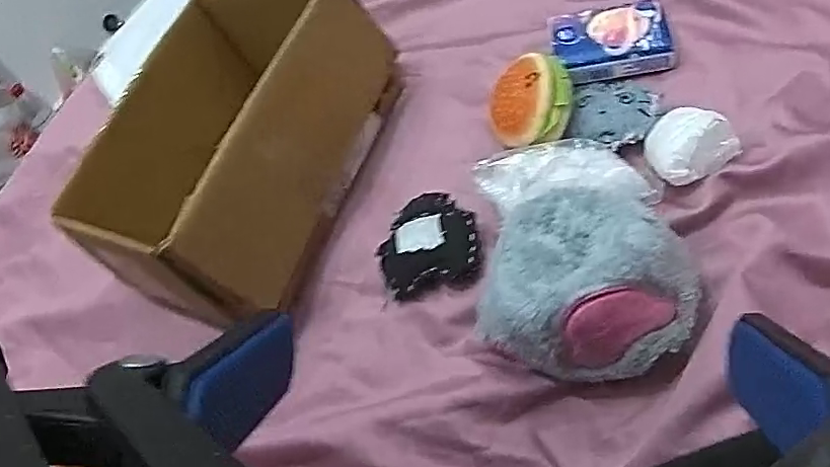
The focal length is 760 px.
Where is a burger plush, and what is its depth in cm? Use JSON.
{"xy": [528, 98], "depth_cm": 40.9}
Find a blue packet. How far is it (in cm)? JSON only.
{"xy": [613, 35], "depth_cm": 44.3}
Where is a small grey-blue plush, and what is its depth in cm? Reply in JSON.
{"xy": [613, 109], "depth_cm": 41.6}
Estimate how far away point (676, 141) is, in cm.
37.2
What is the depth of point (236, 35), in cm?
53.3
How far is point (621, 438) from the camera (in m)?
0.31
